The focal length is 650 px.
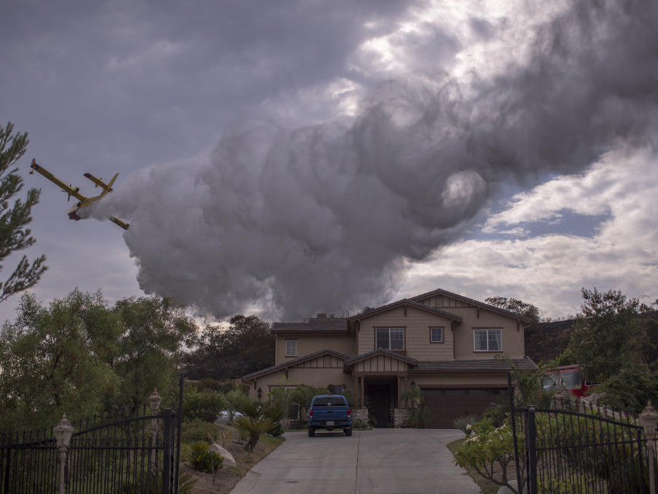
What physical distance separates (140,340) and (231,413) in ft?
35.4

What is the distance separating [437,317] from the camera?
42.3 metres

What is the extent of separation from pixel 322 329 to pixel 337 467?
28210mm

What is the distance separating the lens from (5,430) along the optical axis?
1247 cm

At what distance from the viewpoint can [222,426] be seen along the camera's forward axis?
93.3ft

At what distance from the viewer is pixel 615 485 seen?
35.8ft

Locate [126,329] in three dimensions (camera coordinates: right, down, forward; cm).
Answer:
(-644, 261, 2051)

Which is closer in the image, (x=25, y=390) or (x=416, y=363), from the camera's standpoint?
(x=25, y=390)

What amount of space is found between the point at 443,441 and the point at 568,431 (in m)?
12.2

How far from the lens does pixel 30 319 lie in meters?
14.2

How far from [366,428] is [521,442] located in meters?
23.7

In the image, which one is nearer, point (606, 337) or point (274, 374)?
point (606, 337)

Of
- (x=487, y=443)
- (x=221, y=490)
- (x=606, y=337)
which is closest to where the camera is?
(x=487, y=443)

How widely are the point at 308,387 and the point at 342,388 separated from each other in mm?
2939

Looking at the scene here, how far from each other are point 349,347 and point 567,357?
17.2 m

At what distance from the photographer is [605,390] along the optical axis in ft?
77.7

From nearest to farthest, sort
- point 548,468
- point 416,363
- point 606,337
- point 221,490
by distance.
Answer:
point 548,468 → point 221,490 → point 606,337 → point 416,363

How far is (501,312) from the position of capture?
141 ft

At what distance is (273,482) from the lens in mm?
15886

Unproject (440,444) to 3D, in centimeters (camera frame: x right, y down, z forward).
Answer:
(403, 713, 2332)

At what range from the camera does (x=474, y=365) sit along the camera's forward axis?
38.6 metres

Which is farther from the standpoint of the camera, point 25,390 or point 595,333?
point 595,333

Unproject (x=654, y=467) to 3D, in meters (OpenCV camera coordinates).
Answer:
(5.11, 3.46, 10.18)
